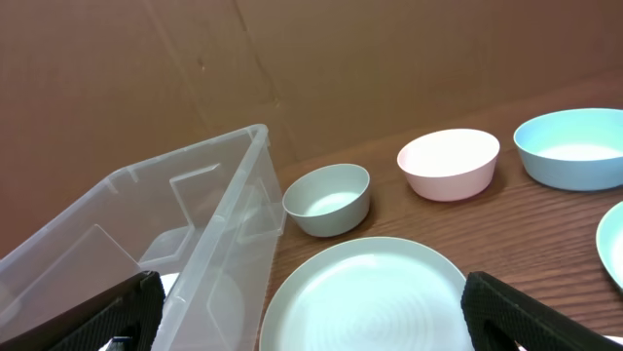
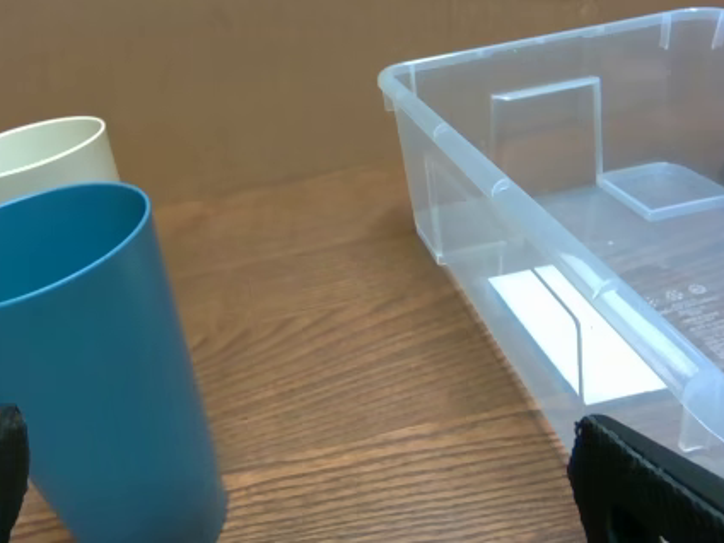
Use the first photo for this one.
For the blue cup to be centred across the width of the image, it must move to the left.
